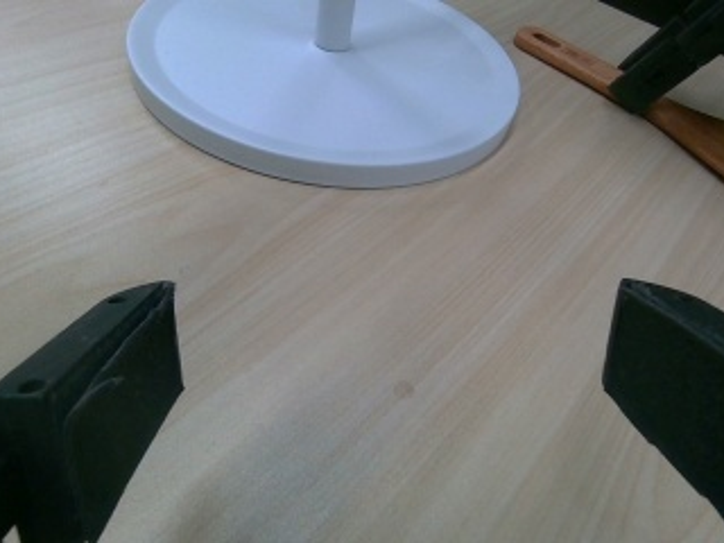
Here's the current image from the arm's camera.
### Of the surface at (247, 410) and the surface at (152, 263), is the latter farther from the camera?
Options: No | Yes
Yes

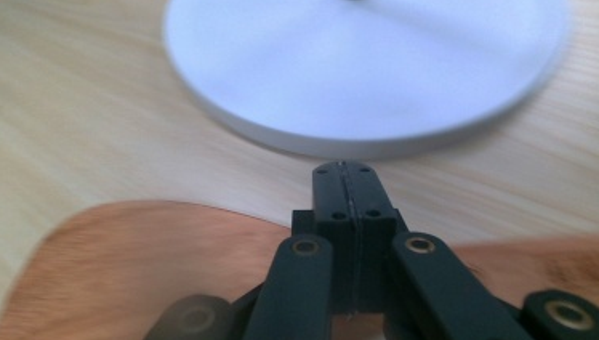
### Of the surface at (381, 63) and the surface at (505, 194), is the latter farther from the camera?
Options: Yes | No
No

